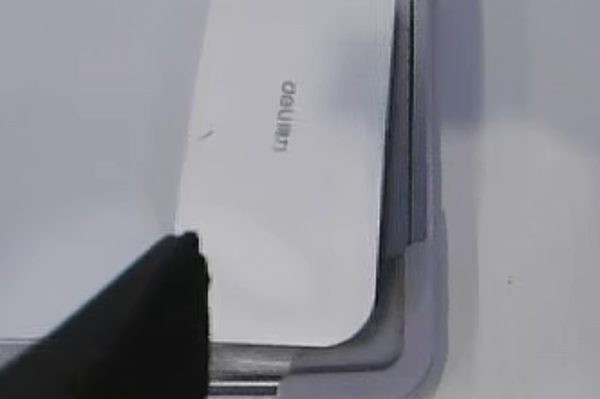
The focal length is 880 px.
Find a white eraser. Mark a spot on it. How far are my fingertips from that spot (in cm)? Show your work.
Where the fingertips would meet: at (420, 286), depth ~ 12.1 cm
White eraser: at (290, 107), depth ~ 27.8 cm
Forward = object depth - fingertip depth = 27.8 - 12.1 = 15.7 cm
Right of the fingertips ~ -4.2 cm
Down from the fingertips ~ -2.3 cm
Total distance = sqrt(forward**2 + right**2 + down**2) = sqrt(15.7**2 + (-4.2)**2 + (-2.3)**2) = 16.4 cm
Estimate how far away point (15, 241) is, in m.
0.30
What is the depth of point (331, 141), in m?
0.27
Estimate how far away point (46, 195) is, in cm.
30.5
